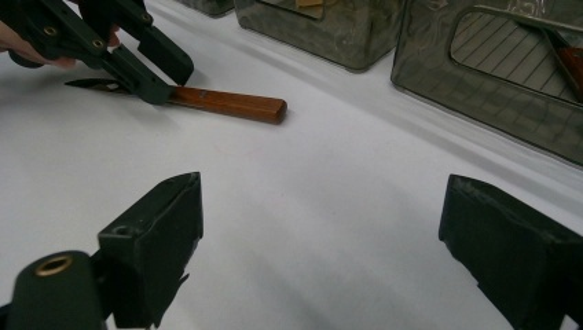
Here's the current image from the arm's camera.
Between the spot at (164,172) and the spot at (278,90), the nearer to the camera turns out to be the spot at (164,172).
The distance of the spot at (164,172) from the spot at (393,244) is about 13 centimetres.
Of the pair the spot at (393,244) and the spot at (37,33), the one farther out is the spot at (37,33).
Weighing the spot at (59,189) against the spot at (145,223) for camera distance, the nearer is the spot at (145,223).
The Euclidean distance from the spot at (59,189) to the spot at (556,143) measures 28 centimetres.
